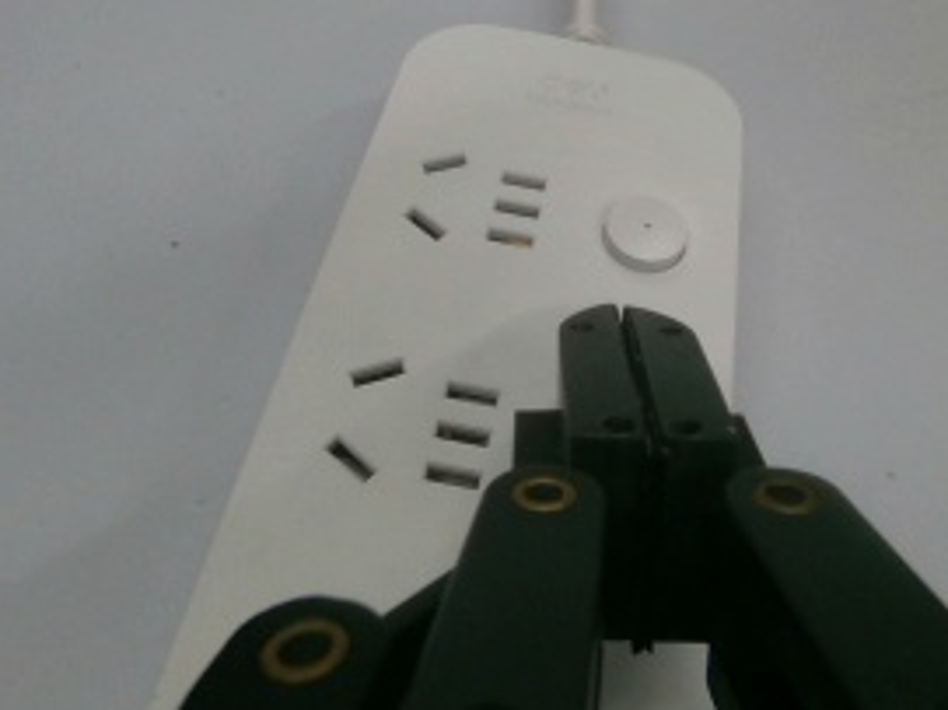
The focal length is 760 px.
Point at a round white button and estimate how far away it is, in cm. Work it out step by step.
Location: (641, 218)
Edges: (603, 234), (687, 234)
Size in pixels = 687 − 603 = 84 px
True size ≈ 1.5 cm
Distance = focal length × true size / size in pixels = 760 × 1.5 / 84 = 13.6 cm
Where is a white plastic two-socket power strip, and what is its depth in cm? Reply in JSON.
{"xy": [543, 201], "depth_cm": 13.2}
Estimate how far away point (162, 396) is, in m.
0.138
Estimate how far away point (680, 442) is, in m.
0.077
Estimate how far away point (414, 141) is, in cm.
13.5
